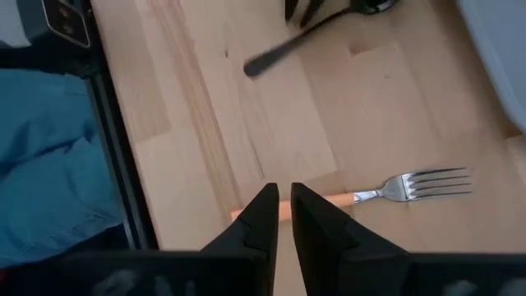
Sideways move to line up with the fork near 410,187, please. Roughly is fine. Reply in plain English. Something like 5 in to the right.
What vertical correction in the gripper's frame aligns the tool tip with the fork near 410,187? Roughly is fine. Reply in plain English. It's 2 in down in the gripper's frame.
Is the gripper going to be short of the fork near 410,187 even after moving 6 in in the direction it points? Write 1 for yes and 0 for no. 0
